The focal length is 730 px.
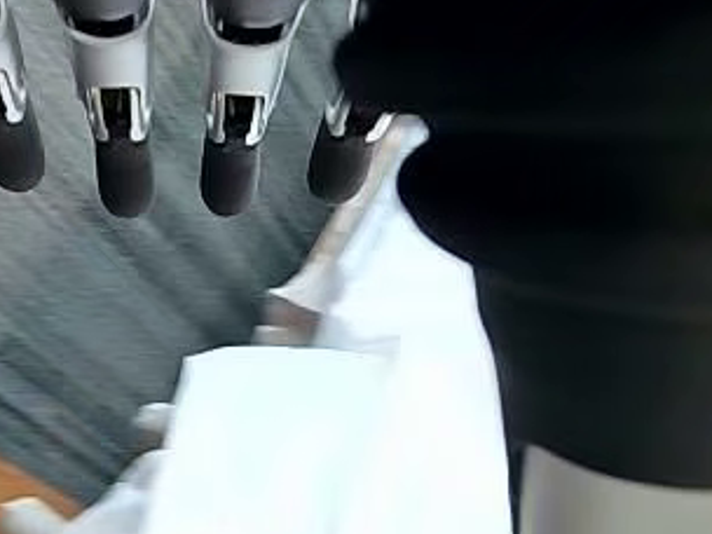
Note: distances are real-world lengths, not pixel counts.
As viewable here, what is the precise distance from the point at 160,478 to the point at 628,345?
1.050 ft

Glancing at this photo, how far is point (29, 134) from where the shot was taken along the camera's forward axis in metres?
0.160

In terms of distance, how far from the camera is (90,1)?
13.7 cm

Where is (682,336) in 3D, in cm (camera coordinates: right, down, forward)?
(2.4, 0.6, 6.0)

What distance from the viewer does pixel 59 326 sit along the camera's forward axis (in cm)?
69.7

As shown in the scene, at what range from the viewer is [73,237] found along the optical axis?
701 mm

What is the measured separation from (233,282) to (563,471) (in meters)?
0.795

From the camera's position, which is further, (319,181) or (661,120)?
(319,181)

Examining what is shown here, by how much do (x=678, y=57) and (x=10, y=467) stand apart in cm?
70.7

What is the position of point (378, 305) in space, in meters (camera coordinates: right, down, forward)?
(0.012, 0.022, 0.420)

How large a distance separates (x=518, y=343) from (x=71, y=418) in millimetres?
727

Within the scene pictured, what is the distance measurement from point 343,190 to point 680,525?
13.0 cm

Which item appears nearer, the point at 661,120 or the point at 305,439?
the point at 661,120

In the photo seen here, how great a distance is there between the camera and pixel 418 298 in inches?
16.43

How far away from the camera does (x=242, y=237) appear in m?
0.853

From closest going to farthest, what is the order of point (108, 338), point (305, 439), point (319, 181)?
point (319, 181) < point (305, 439) < point (108, 338)

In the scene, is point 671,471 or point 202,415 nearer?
point 671,471

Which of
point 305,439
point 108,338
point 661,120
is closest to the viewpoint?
point 661,120

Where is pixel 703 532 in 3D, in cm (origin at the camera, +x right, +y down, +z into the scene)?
(3.0, 2.3, 6.7)

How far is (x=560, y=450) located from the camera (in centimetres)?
7.0

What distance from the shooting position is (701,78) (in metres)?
0.052

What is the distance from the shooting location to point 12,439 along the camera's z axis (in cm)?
66.7

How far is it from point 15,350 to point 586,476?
0.692 metres
